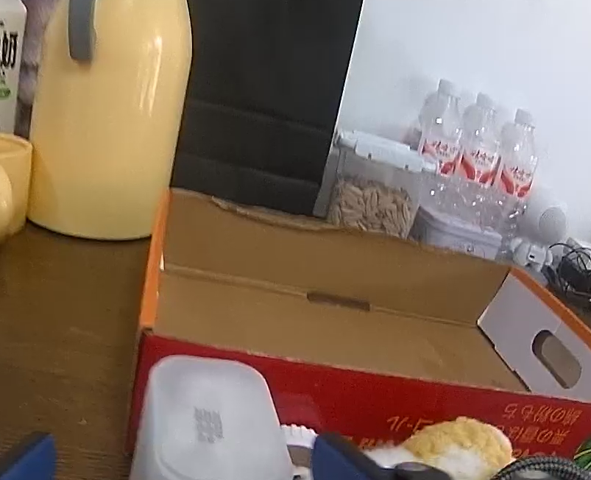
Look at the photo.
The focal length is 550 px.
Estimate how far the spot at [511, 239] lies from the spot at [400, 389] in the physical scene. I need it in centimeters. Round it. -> 62
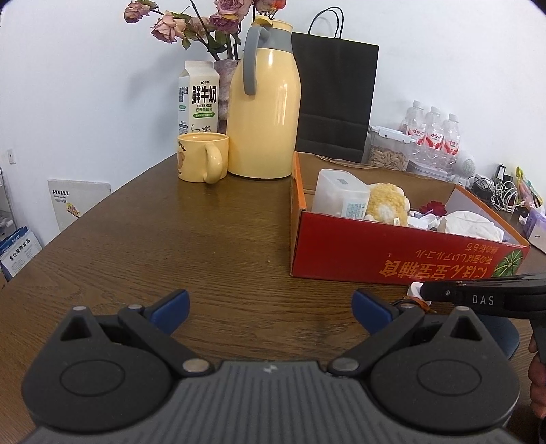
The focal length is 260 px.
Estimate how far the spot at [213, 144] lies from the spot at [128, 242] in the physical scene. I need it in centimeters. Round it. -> 22
